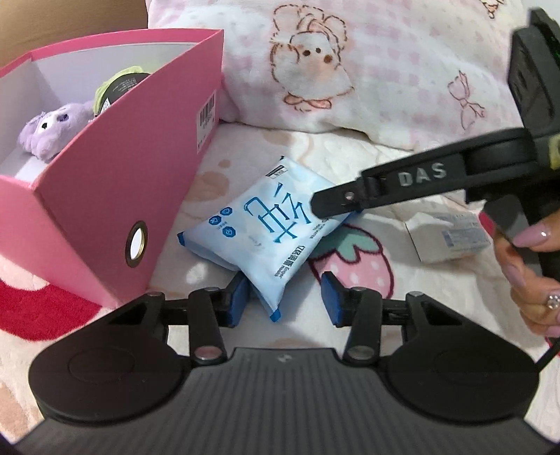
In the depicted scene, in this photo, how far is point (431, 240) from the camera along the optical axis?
18.6 centimetres

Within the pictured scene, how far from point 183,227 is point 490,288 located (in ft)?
0.86

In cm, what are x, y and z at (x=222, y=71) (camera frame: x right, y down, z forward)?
(-6.1, -14.5, 23.0)

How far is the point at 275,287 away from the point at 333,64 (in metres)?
0.22

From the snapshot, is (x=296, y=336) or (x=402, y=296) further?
(x=402, y=296)

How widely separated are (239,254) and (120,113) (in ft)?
0.31

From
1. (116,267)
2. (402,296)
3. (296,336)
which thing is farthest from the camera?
(402,296)

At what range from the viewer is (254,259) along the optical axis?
0.462ft

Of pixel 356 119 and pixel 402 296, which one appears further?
pixel 356 119

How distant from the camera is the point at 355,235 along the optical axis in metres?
0.19

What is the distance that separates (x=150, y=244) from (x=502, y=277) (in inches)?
11.77

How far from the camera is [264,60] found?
0.23m

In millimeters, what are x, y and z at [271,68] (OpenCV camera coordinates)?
(-12, -150, 235)

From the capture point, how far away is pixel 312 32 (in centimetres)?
22.1

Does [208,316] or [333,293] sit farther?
[333,293]

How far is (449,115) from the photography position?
0.26m

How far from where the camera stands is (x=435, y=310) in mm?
79

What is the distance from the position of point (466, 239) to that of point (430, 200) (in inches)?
2.55

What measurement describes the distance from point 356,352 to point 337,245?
0.13 metres

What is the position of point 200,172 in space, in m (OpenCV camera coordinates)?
(-0.071, -0.038, 0.217)

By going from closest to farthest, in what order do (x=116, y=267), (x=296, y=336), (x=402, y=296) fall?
1. (x=116, y=267)
2. (x=296, y=336)
3. (x=402, y=296)

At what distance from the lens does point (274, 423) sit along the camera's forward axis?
0.128ft

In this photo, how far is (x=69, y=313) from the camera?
0.11 m
